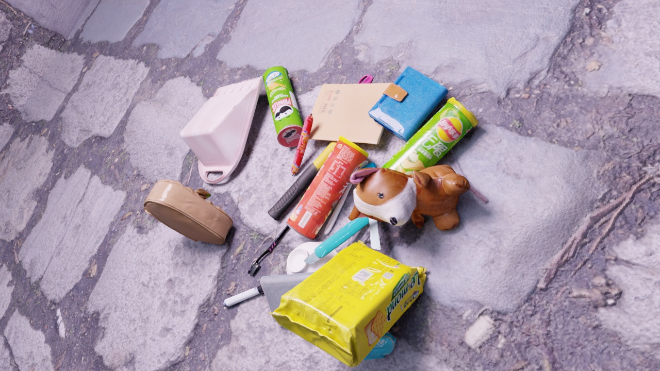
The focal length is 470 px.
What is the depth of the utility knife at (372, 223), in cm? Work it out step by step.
Edge pixels: (369, 162), (374, 249)
True span parallel to the image plane ≈ 17.0 cm
Apparent span = √((374 − 369)² + (249 − 162)²) = 87 px
Depth = focal length × true span ÷ apparent span = 470 × 17.0 ÷ 87 = 91.8 cm
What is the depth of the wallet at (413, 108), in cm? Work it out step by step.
Edge pixels: (428, 77), (386, 128)
True span parallel to the image plane ≈ 13.3 cm
Apparent span = √((428 − 386)² + (128 − 77)²) = 66 px
Depth = focal length × true span ÷ apparent span = 470 × 13.3 ÷ 66 = 94.7 cm
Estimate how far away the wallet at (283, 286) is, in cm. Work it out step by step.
Edge pixels: (271, 311), (310, 272)
True span parallel to the image plane ≈ 10.7 cm
Apparent span = √((310 − 271)² + (311 − 272)²) = 55 px
Depth = focal length × true span ÷ apparent span = 470 × 10.7 ÷ 55 = 91.4 cm
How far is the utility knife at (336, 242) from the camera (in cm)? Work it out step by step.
Edge pixels: (305, 262), (367, 217)
True span parallel to the image plane ≈ 14.9 cm
Apparent span = √((367 − 305)² + (262 − 217)²) = 77 px
Depth = focal length × true span ÷ apparent span = 470 × 14.9 ÷ 77 = 90.9 cm
